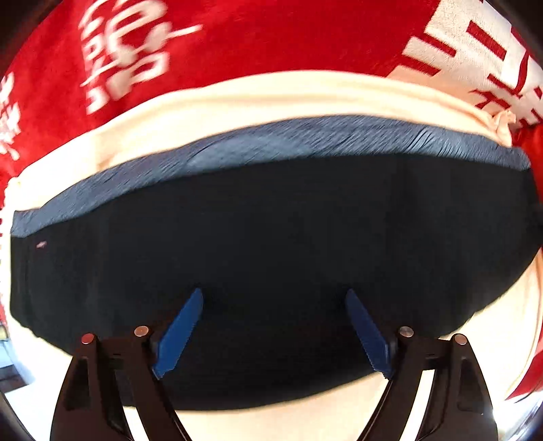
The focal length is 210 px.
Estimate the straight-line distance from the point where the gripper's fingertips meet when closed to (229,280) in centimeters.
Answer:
3.0

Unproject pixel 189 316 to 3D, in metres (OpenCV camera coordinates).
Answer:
(-0.041, 0.042, 0.092)

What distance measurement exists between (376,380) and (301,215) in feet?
0.399

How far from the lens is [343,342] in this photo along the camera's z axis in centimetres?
10.5

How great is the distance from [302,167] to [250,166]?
32 millimetres

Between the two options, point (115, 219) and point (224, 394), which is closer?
point (224, 394)

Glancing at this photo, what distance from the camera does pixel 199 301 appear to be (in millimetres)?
106

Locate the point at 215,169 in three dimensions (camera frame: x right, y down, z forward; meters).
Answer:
(-0.037, -0.039, 0.127)

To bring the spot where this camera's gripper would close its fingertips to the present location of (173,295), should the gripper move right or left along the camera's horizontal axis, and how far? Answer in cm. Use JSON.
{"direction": "left", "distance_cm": 6.0}

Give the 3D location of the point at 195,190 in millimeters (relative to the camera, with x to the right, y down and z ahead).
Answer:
(-49, -26, 125)

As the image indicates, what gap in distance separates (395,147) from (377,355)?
0.444 feet

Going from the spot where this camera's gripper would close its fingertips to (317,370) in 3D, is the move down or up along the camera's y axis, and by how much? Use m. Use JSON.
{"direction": "down", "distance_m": 0.048}

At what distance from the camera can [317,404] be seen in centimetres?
10.0

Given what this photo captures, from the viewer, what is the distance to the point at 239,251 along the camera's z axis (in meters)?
0.117

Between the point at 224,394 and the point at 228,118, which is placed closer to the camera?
the point at 224,394

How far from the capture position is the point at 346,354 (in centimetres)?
10.3

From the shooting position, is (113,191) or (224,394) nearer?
(224,394)

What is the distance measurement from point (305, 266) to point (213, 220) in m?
0.060

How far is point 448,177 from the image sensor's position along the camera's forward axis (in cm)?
12.1

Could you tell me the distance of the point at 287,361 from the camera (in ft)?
0.341

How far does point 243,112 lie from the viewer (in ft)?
0.415

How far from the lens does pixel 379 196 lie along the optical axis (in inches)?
4.77

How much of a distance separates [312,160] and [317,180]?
1.4 cm

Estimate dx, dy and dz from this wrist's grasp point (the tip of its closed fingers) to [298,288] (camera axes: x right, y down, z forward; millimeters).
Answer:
(15, -2, -18)
